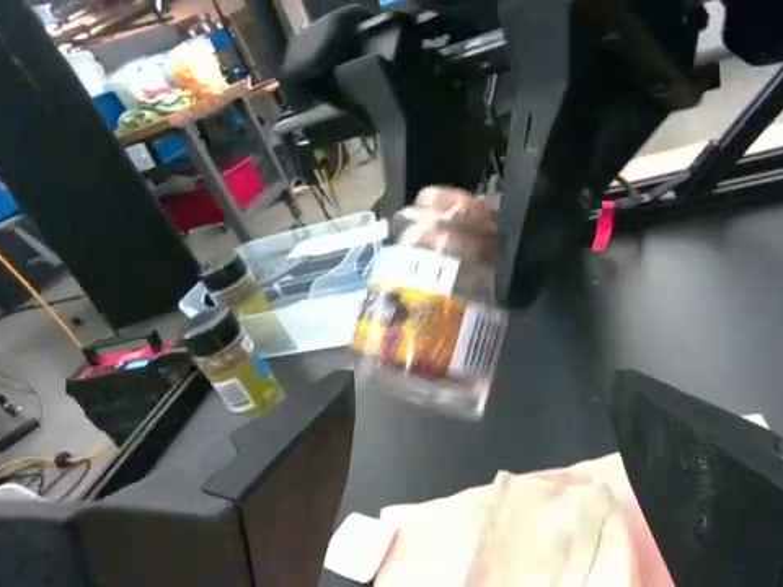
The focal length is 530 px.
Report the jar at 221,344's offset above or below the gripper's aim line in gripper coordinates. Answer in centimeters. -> Move 12.1 cm down.
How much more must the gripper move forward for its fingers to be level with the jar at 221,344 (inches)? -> 11.0 in or so.
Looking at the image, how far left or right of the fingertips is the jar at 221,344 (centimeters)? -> Probably 18.1 cm to the left.
